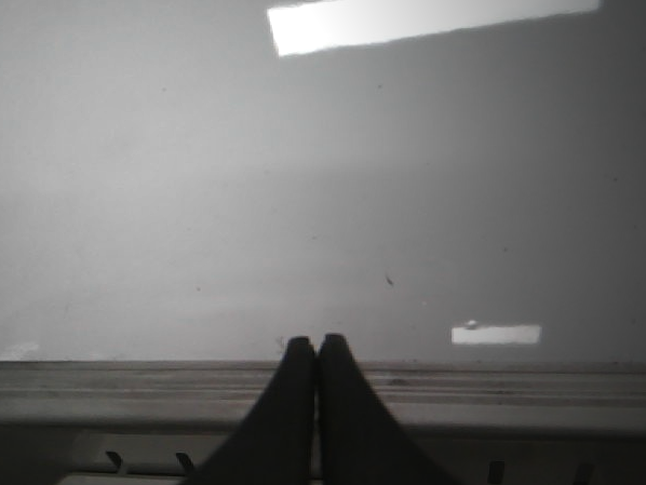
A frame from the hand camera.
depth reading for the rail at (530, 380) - 15.8 centimeters.
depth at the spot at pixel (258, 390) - 16.7 centimeters.
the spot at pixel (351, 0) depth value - 18.1 centimeters.
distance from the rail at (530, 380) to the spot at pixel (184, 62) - 15.5 centimeters.
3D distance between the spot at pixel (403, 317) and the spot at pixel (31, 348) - 12.8 centimeters.
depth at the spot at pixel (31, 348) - 18.5 centimeters.
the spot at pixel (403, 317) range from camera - 17.3 centimeters.
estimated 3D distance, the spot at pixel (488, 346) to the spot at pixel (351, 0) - 12.3 centimeters.
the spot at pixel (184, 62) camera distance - 18.8 centimeters.
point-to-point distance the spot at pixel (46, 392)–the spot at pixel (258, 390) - 7.1 centimeters.
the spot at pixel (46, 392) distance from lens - 17.5 centimeters.
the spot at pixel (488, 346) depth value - 16.7 centimeters.
